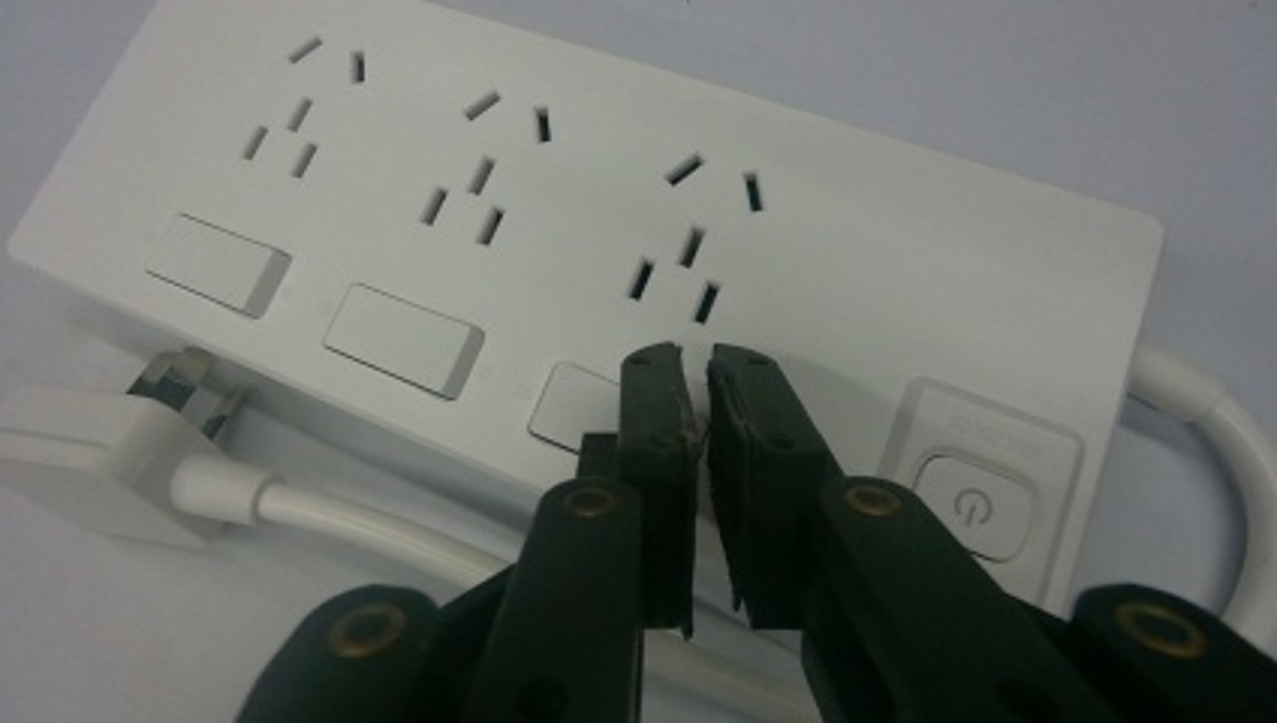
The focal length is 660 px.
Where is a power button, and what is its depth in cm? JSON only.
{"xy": [977, 501], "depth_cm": 10.3}
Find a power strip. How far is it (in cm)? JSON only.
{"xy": [414, 203], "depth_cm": 12.8}
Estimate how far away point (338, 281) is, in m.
0.126
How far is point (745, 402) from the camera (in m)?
0.080
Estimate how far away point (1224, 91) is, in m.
0.140
